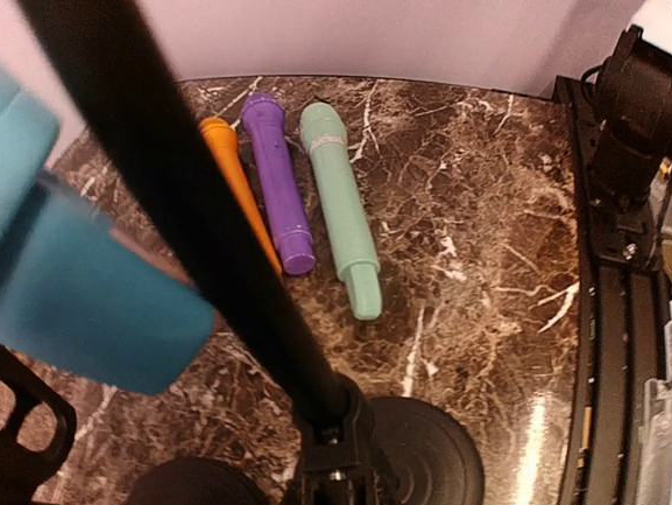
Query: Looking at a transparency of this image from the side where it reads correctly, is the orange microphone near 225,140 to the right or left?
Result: left
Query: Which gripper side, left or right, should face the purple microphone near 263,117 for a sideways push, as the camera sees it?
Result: left
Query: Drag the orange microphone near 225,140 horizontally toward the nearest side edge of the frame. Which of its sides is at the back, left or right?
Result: right
